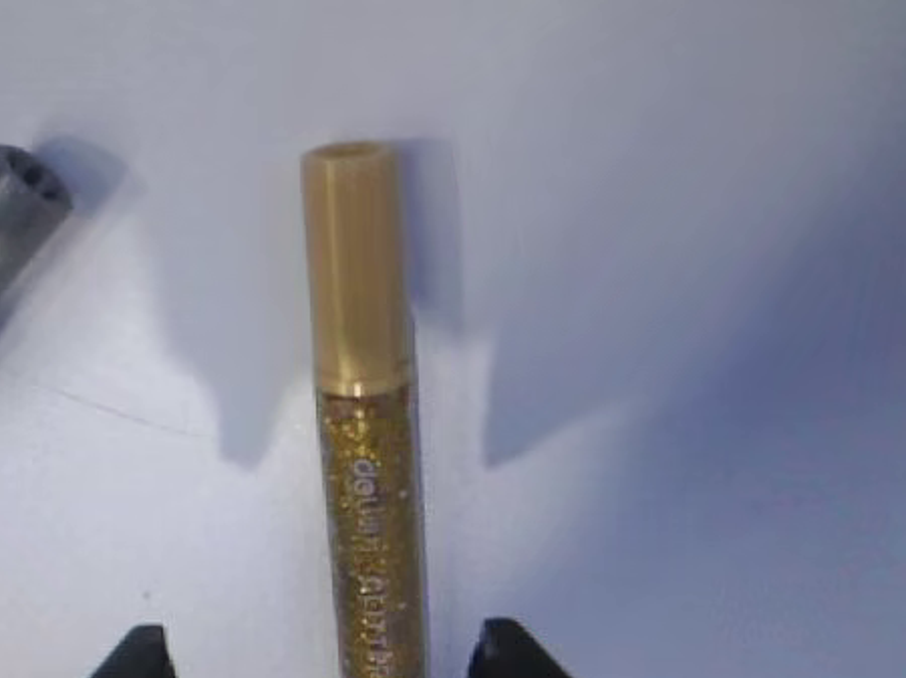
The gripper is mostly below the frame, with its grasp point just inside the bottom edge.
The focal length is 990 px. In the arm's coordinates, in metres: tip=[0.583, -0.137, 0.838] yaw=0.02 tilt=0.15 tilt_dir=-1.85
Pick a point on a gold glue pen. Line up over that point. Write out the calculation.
Gold glue pen: at (363, 544)
Going straight down, the gripper lands at: (321, 507)
Gap right in the picture: about 0.006 m
Gap up in the picture: about -0.005 m
Picture right, in the arm's axes = (cos(yaw), sin(yaw)) = (cos(0.02), sin(0.02)) = (1.000, 0.020)
Picture up, in the arm's axes = (-sin(yaw), cos(yaw)) = (-0.020, 1.000)
Move = gap right * picture right + gap up * picture up = 0.006 * (1.000, 0.020) + (-0.005) * (-0.020, 1.000) = (0.006, -0.005) m
Goal = tip + move = (0.583, -0.137) + (0.006, -0.005) = (0.589, -0.142) m
Length of the move = sqrt(0.006^2 + (-0.005)^2) = 0.008 m
Lined up to begin with (within 0.02 m)? 0.008 < 0.02, so yes
